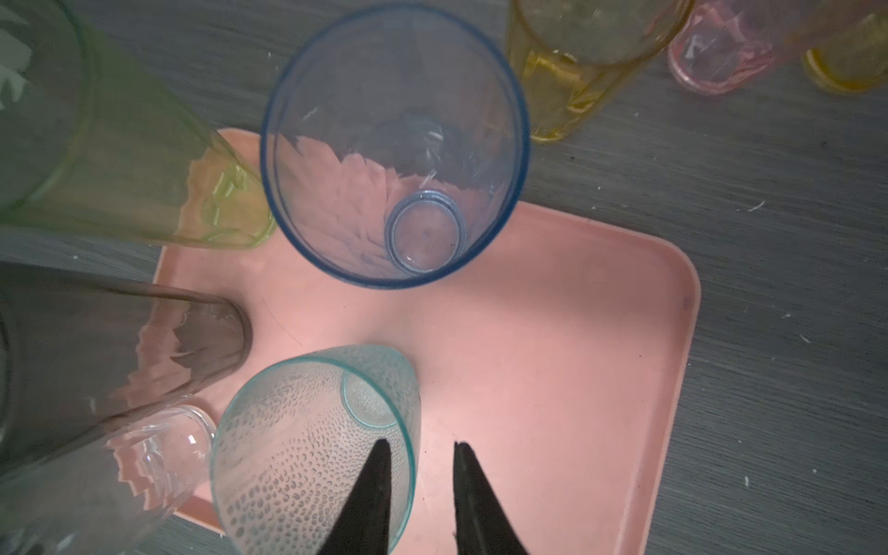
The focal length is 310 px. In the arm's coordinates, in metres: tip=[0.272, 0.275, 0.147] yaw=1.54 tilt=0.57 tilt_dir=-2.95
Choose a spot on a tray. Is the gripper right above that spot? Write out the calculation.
Tray: pixel (553, 336)
Where the gripper would land: (446, 369)
Gap right in the image ≈ 0.076 m
Gap up in the image ≈ 0.022 m
Image right, in the arm's axes = (cos(yaw), sin(yaw)) = (cos(1.54), sin(1.54)) = (0.031, 1.000)
Image up, in the arm's axes = (-sin(yaw), cos(yaw)) = (-1.000, 0.031)
Move = gap right * image right + gap up * image up = 0.076 * (0.031, 1.000) + 0.022 * (-1.000, 0.031) = (-0.020, 0.077) m
Target = tip + move = (0.272, 0.275) + (-0.020, 0.077) = (0.252, 0.352) m
Length of the move = sqrt((-0.020)^2 + 0.077^2) = 0.080 m
Lined up (within 0.02 m)? 0.080 >= 0.02, so no
